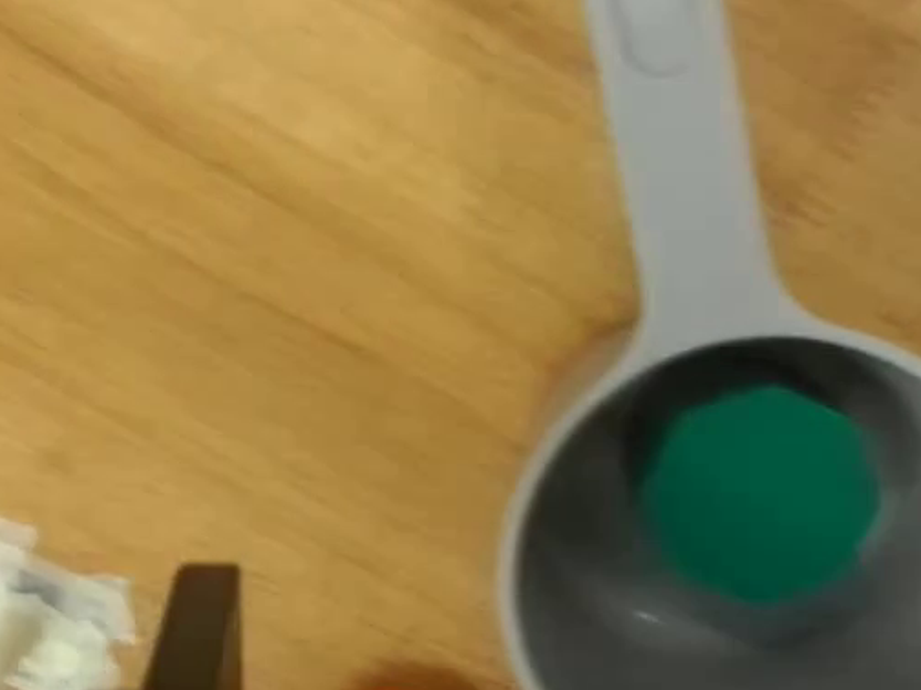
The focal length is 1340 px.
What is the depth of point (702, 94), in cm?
19.5
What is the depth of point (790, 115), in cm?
25.1
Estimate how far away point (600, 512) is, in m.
0.27
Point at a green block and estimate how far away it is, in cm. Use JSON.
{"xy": [761, 497], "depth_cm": 23.5}
